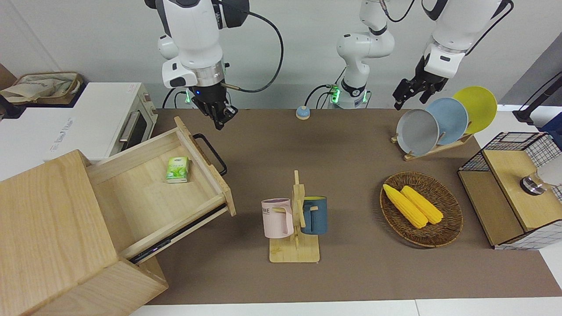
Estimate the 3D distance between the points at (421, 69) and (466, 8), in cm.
16.2
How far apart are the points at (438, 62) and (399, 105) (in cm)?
17.6
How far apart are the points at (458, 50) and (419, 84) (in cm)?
12.7
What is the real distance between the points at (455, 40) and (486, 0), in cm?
8.5
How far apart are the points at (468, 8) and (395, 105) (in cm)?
28.6
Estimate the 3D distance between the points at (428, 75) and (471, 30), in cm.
13.0
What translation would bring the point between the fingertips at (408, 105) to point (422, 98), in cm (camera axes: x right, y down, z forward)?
4.2, -2.1, 0.2
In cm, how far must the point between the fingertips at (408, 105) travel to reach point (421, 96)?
4.7
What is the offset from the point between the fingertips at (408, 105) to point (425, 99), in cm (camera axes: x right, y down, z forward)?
4.5, -1.5, -0.8
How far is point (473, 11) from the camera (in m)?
0.531
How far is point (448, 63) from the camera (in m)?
0.601
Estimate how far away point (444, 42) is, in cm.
59.8
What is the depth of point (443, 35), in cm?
59.4
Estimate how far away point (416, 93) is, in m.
0.727
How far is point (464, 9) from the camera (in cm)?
53.7
